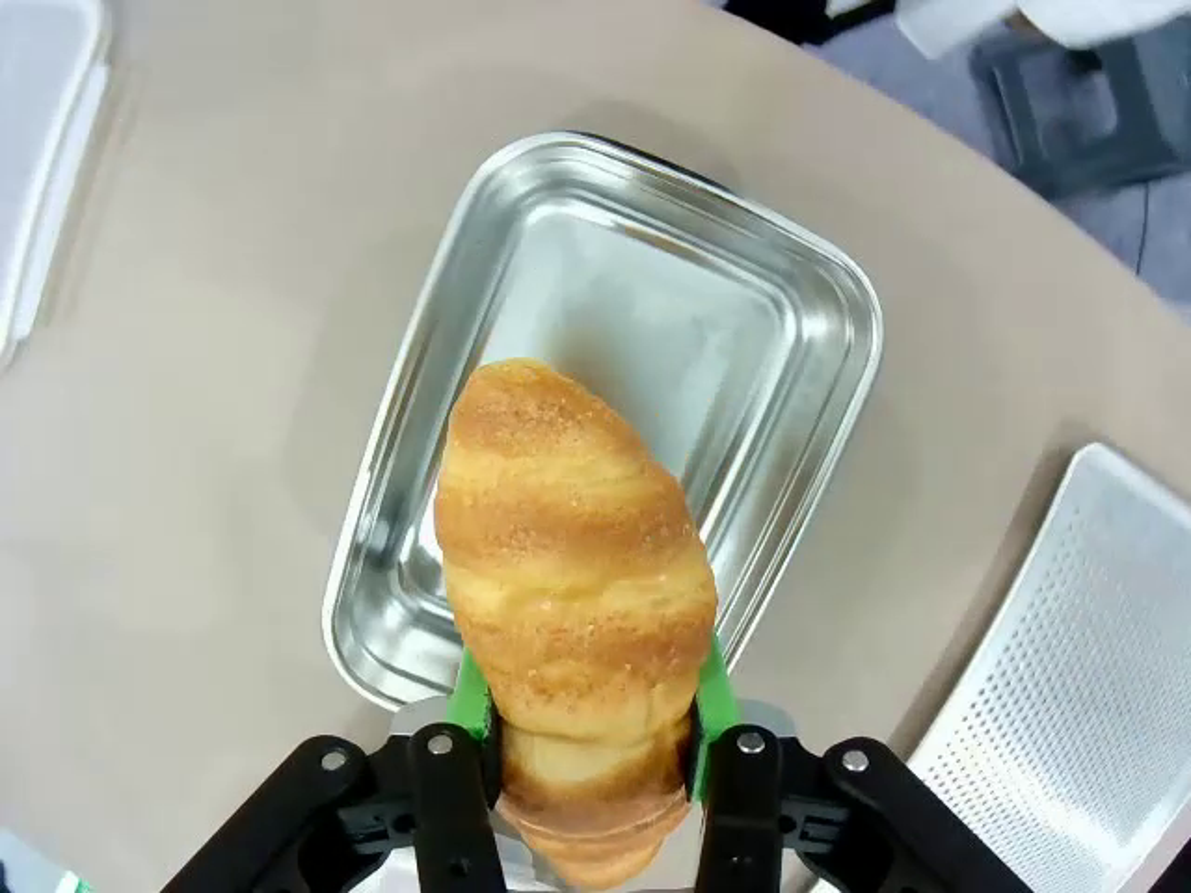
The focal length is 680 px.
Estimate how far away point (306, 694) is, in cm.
26.9
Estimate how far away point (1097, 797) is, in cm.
30.3
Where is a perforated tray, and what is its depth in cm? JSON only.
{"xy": [1056, 748], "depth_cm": 28.9}
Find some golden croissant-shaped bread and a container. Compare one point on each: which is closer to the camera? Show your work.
Golden croissant-shaped bread: pixel (581, 586), depth ≈ 10.9 cm
Container: pixel (726, 330), depth ≈ 23.1 cm
Depths: 10.9 < 23.1
Answer: golden croissant-shaped bread
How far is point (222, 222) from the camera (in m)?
0.219
